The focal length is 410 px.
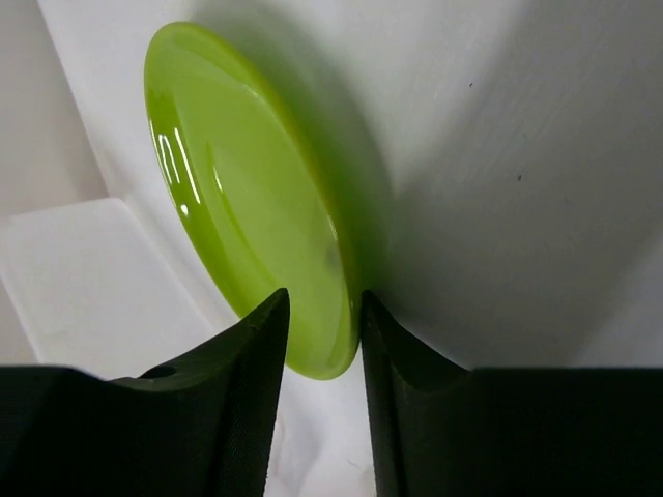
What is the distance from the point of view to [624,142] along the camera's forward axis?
63 millimetres

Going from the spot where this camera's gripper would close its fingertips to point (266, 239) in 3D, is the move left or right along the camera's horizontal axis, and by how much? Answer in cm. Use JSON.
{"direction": "left", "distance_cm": 2.8}

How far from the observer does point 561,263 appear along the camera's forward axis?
0.080 metres

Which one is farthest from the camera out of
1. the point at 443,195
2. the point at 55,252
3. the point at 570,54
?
the point at 55,252

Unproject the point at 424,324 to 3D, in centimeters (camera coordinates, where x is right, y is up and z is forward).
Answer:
(2.6, -2.4, 12.5)

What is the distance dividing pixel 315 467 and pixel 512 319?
0.266m

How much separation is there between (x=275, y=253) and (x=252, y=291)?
0.042m

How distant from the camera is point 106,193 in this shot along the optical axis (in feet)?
1.826

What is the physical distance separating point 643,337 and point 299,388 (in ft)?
0.683

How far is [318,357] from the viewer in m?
0.177

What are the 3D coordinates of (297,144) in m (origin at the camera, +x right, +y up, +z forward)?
(-0.012, 0.029, 0.116)

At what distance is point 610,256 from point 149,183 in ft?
1.053

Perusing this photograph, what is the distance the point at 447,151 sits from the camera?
0.291ft

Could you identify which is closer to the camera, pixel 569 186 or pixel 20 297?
pixel 569 186

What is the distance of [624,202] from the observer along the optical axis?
66 mm

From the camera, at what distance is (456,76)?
0.079 meters

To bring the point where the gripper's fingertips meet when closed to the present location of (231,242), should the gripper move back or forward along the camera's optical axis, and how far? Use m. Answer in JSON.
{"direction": "forward", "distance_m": 0.065}

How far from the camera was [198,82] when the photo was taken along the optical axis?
0.524 feet

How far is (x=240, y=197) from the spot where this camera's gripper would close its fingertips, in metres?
0.068

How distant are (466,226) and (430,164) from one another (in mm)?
17

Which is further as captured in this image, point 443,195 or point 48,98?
point 48,98

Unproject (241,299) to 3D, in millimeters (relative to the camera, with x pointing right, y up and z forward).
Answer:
(-54, -30, 222)

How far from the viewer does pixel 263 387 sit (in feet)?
0.336

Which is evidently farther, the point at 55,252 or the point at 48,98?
the point at 48,98

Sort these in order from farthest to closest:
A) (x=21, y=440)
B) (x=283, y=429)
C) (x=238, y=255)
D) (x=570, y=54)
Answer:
(x=283, y=429)
(x=238, y=255)
(x=570, y=54)
(x=21, y=440)

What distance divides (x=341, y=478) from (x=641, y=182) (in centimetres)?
26.6

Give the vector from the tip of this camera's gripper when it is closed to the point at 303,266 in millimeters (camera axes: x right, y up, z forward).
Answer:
(-10, 10, 17)
